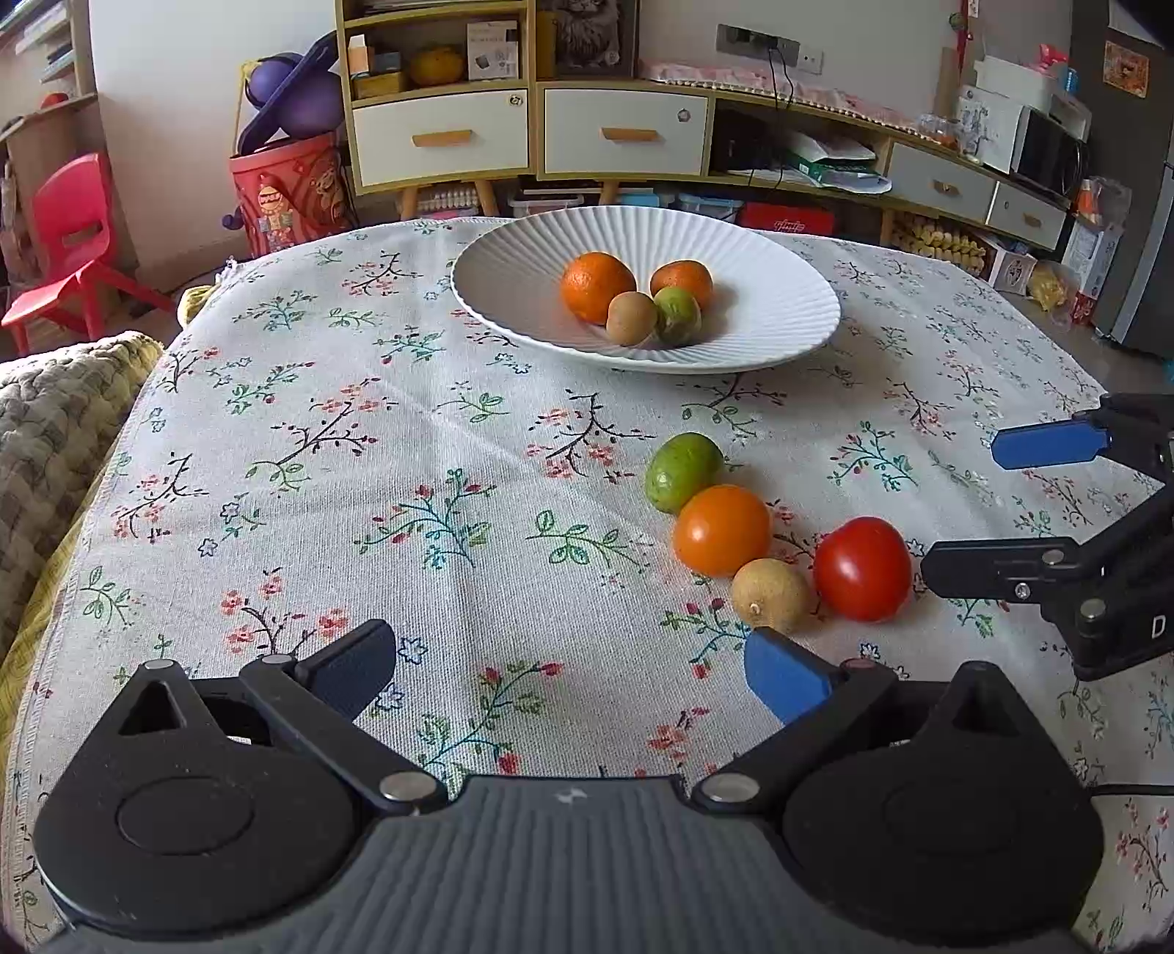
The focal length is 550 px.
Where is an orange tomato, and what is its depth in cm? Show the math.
Location: (723, 528)
Edge pixels: (698, 493), (742, 566)
Span in the image = sqrt((742 - 698)^2 + (566 - 493)^2) = 85 px
Real span ≈ 2.8 cm
Distance = focal length * real span / span in the image = 550 * 2.8 / 85 = 18.1 cm
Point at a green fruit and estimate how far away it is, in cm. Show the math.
Location: (687, 465)
Edge pixels: (647, 497), (714, 443)
Span in the image = sqrt((714 - 647)^2 + (497 - 443)^2) = 86 px
Real span ≈ 3.2 cm
Distance = focal length * real span / span in the image = 550 * 3.2 / 86 = 20.5 cm
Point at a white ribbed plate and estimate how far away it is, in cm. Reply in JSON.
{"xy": [772, 310], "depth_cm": 27.5}
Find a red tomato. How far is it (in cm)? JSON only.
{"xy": [862, 568], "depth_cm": 15.8}
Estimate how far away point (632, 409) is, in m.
0.244
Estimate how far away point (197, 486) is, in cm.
20.5
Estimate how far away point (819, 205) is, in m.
1.213
